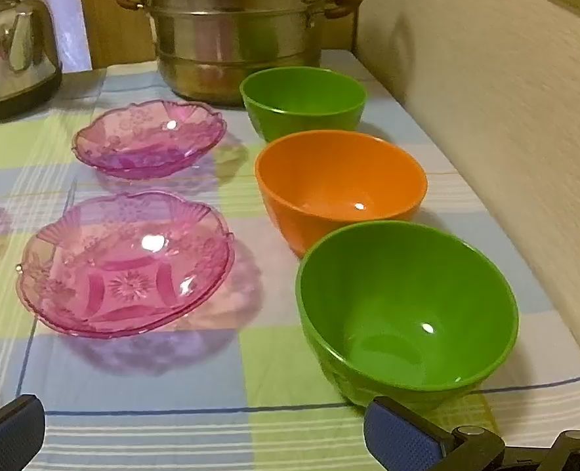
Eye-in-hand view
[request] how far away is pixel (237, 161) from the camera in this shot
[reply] Looks like 0.580 metres.
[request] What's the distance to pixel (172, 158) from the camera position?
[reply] Roughly 0.576 metres from the viewpoint.
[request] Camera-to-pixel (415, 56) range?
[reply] 0.683 metres, roughly.
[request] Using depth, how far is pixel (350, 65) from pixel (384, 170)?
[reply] Close to 0.465 metres.
